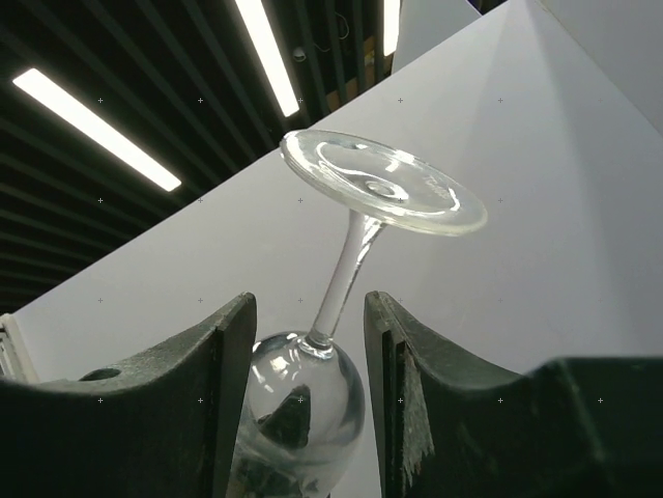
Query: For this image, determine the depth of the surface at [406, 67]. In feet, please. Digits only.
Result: 2.2
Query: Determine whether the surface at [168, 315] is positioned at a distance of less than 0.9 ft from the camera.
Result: Nope.
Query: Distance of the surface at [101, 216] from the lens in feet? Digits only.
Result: 8.6
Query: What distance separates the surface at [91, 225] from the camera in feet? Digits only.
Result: 8.6
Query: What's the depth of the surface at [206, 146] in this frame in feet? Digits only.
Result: 8.3
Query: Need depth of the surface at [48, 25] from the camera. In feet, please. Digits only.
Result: 4.7
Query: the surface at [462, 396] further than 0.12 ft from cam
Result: Yep.
